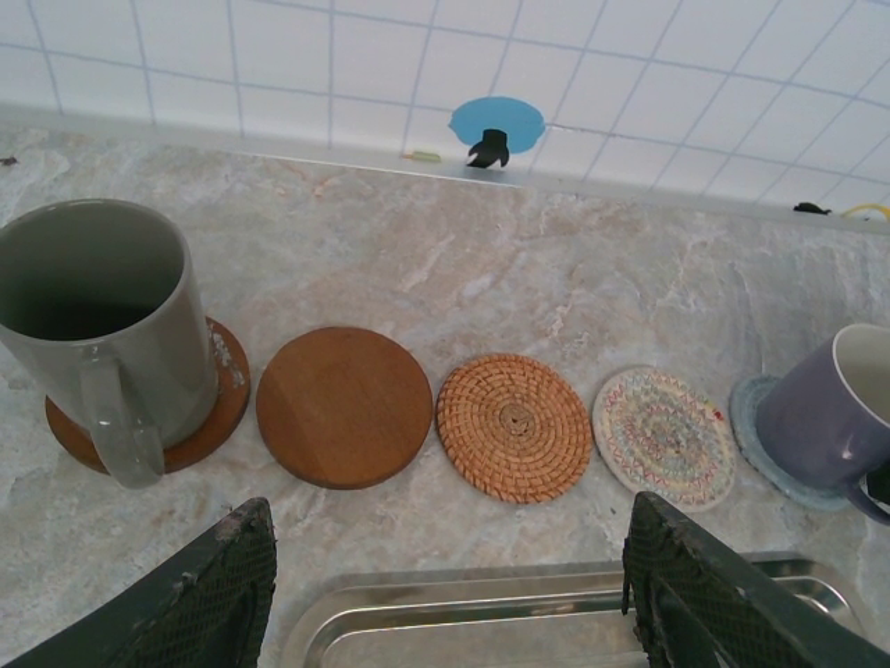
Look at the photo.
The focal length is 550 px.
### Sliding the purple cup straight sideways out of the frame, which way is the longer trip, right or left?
Left.

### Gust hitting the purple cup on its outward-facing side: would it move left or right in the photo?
Left.

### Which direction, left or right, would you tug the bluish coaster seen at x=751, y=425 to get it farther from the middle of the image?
Right.

